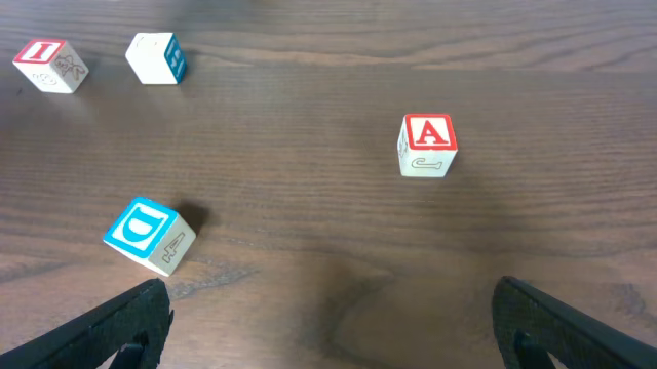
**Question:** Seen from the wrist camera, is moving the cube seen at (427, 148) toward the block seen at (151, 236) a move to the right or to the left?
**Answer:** left

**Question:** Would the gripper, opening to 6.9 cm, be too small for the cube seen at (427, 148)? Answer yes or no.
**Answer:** No.

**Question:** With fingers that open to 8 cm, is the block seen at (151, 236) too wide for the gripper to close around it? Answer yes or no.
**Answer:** No.

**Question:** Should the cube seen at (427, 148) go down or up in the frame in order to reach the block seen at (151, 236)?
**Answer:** down

